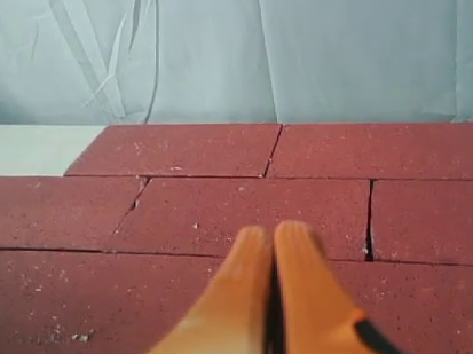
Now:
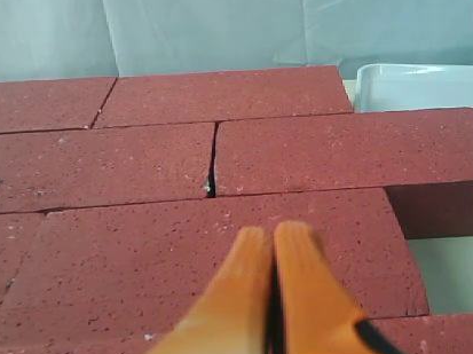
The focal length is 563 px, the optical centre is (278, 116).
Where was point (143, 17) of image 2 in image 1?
[304, 65]
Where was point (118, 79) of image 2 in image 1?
[283, 126]
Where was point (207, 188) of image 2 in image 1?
[365, 250]
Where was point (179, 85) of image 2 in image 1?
[336, 136]
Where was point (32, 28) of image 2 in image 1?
[211, 72]
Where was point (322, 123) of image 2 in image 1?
[472, 190]
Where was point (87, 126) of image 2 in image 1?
[261, 175]
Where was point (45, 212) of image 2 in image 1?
hidden
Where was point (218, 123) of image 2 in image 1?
[372, 181]
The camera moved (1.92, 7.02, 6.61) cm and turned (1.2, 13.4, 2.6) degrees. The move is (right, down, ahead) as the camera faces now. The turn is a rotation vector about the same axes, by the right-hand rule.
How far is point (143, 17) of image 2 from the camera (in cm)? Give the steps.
Same point in image 1: (304, 65)
Lens distortion: small
Corrected for the turn = (304, 65) rotated by (-1.2, -13.4, -2.6) degrees = (169, 78)
Disparity in y = 78 - 17 = 61 px
Pixels from centre = 78 - 116 = -38 px
Depth = (focal length · move down - pixels from centre · move ahead) / disparity = (563 · 7.02 - (-38) · 6.61) / 61 = (3952.26 - (-251.18)) / 61 = 4203.44 / 61 = 68.9 cm
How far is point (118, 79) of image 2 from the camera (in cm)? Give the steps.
Same point in image 1: (283, 126)
Lens distortion: small
Corrected for the turn = (283, 126) rotated by (-1.2, -13.4, -2.6) degrees = (150, 141)
Disparity in y = 141 - 79 = 62 px
Pixels from centre = 141 - 116 = 25 px
Depth = (focal length · move down - pixels from centre · move ahead) / disparity = (563 · 7.02 - 25 · 6.61) / 62 = (3952.26 - 165.25) / 62 = 3787.01 / 62 = 61.1 cm
